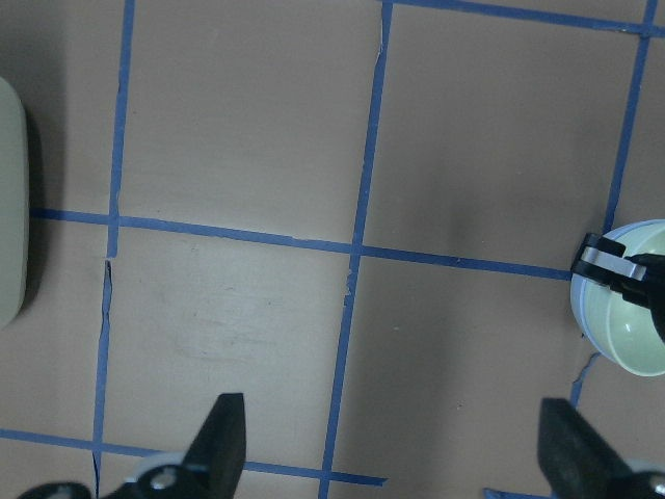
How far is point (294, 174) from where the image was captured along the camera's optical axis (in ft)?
1.543

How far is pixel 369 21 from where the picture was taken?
1.484 ft

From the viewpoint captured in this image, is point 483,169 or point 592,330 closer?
point 592,330

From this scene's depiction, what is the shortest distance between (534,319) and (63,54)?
528mm

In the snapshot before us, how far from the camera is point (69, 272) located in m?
0.486

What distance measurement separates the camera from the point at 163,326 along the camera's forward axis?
49.1 cm

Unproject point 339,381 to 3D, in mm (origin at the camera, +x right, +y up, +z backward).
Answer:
(4, -133, -495)

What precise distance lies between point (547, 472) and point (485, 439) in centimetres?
39.6

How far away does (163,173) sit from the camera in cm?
47.2

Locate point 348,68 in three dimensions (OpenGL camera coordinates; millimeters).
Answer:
(13, 174, -458)

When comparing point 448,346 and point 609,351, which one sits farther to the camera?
point 448,346

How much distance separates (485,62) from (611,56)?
11.8 centimetres

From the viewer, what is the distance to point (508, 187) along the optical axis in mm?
469

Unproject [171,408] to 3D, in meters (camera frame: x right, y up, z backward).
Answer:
(-0.170, -0.163, -0.502)

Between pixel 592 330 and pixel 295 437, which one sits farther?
pixel 295 437

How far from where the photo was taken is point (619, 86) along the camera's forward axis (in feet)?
1.495

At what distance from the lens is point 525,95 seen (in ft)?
1.504

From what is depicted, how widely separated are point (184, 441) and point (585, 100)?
1.729 ft

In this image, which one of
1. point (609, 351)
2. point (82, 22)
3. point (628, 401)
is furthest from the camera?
point (628, 401)

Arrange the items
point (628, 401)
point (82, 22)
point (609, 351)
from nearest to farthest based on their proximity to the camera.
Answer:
point (609, 351)
point (82, 22)
point (628, 401)

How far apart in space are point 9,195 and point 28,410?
0.746ft

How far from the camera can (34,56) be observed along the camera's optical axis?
0.461 m

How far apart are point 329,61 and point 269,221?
6.43 inches
